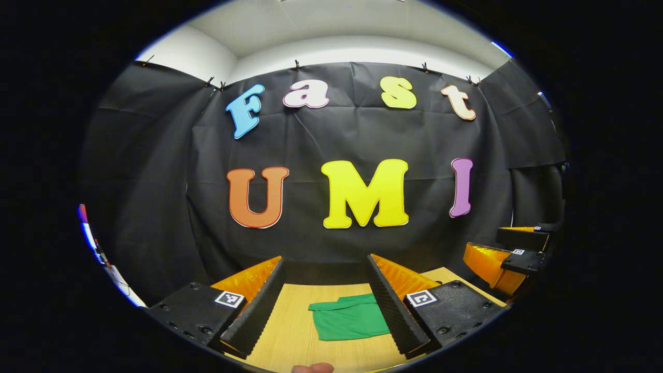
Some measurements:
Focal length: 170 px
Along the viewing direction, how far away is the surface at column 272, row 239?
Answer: Approximately 63.4 cm.
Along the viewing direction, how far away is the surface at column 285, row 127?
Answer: Approximately 68.7 cm.
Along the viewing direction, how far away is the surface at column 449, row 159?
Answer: Approximately 55.3 cm.
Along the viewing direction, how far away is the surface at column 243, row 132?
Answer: Approximately 71.6 cm.
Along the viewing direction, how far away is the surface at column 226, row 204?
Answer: Approximately 68.4 cm.
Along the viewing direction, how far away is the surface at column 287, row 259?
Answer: Approximately 61.7 cm.
